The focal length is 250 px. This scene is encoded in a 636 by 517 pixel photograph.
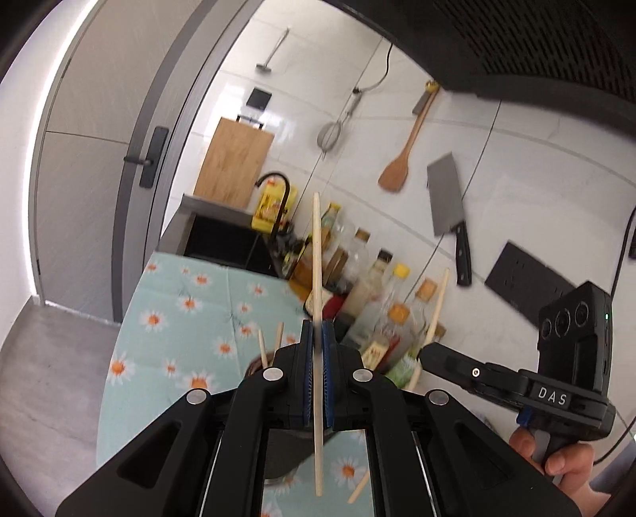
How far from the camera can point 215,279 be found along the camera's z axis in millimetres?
586

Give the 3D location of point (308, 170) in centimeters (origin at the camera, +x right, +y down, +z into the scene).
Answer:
(-5.2, -44.5, 108.0)

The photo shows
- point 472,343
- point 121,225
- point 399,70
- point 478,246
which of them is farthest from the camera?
point 121,225

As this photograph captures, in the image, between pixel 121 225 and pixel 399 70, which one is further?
pixel 121 225

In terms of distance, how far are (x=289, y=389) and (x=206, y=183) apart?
3.433 feet

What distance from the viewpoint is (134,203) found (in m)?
0.859

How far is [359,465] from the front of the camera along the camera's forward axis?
287 mm

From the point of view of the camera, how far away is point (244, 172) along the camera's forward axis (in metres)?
0.966

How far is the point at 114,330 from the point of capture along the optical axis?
1.058m

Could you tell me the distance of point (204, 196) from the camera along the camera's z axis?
948mm

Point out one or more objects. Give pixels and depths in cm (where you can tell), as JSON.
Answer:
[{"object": "cleaver", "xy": [449, 210], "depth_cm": 43.6}, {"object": "wooden chopstick", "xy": [317, 254]}, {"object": "black utensil cup", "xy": [280, 461], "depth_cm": 18.1}]

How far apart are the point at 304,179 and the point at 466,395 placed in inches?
41.20

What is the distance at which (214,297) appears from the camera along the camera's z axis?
1.706 ft

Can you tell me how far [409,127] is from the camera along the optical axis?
58.9 centimetres

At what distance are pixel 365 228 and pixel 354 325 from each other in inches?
11.35

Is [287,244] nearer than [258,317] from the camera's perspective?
No

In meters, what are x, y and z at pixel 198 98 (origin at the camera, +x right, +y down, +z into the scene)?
(-0.497, -0.693, 0.748)

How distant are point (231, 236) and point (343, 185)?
0.520 metres
